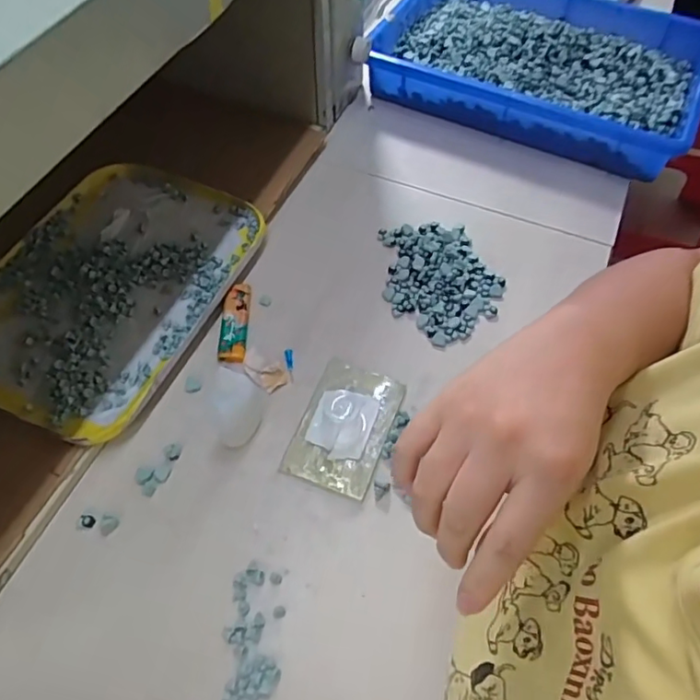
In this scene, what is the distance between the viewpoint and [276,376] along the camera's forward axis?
1.575 ft

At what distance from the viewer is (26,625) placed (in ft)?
1.26

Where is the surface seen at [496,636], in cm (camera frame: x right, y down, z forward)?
(7.8, 15.3, 30.8)

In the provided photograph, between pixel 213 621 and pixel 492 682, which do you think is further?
pixel 213 621

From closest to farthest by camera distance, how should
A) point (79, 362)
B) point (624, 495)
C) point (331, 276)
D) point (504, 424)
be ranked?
point (504, 424)
point (624, 495)
point (79, 362)
point (331, 276)

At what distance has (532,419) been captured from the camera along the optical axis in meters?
0.25

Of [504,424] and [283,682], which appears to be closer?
[504,424]

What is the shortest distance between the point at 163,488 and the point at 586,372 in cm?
31.6

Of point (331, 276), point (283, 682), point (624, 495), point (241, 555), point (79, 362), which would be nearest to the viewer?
point (624, 495)

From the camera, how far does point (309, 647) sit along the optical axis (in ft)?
1.25

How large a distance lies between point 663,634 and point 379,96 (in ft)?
2.08

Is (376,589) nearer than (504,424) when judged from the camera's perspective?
No

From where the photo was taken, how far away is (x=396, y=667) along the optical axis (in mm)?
376

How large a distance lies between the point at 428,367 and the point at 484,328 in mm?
68

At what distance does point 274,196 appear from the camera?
1.986ft

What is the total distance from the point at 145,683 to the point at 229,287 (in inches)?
12.21

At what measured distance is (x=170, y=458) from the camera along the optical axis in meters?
0.45

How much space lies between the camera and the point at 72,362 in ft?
1.52

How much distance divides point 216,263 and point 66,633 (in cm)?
31.1

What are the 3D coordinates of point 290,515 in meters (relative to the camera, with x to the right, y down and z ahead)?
(-0.044, 0.122, 0.425)

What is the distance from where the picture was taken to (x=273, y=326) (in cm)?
50.8

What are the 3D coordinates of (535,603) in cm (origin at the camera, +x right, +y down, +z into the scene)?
(9.8, 13.3, 30.3)

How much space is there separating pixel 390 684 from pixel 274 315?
301 millimetres
